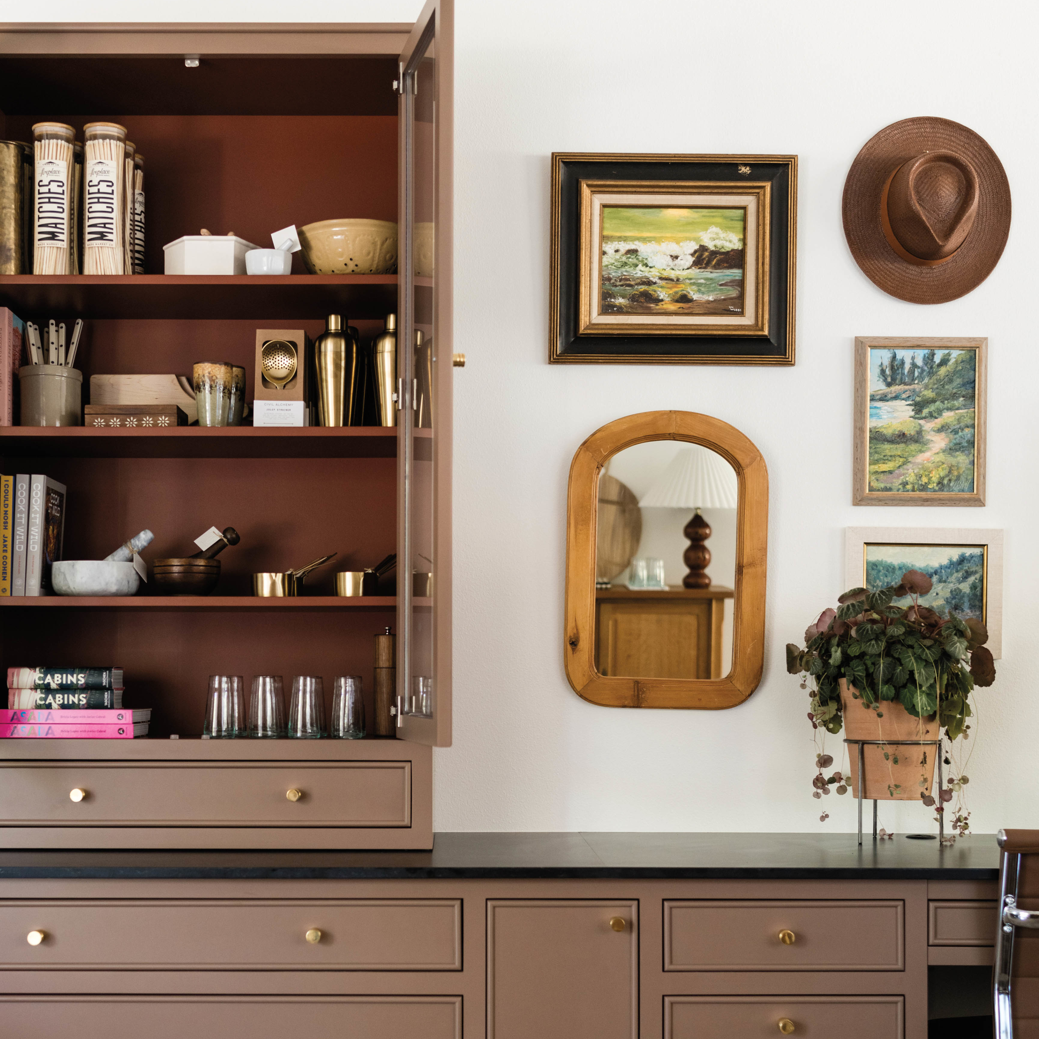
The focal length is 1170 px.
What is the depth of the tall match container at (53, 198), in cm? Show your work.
Edge pixels: (53, 122), (54, 274)
Real size ≈ 32.8 cm
Apparent size = √((54 − 53)² + (274 − 122)²) = 152 px
Distance = focal length × real size / apparent size = 1170 × 32.8 / 152 = 252.5 cm
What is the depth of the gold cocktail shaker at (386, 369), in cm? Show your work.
Edge pixels: (386, 316), (386, 426)
Real size ≈ 24.0 cm
Apparent size = 426 − 316 = 110 px
Distance = focal length × real size / apparent size = 1170 × 24.0 / 110 = 255.3 cm
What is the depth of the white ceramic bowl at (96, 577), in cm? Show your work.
Edge pixels: (51, 578), (139, 576)
Real size ≈ 19.1 cm
Apparent size = √((139 − 51)² + (578 − 576)²) = 88 px
Distance = focal length × real size / apparent size = 1170 × 19.1 / 88 = 253.9 cm
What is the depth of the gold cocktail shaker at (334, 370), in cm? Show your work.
Edge pixels: (336, 313), (336, 426)
Real size ≈ 24.5 cm
Apparent size = 426 − 313 = 113 px
Distance = focal length × real size / apparent size = 1170 × 24.5 / 113 = 253.7 cm
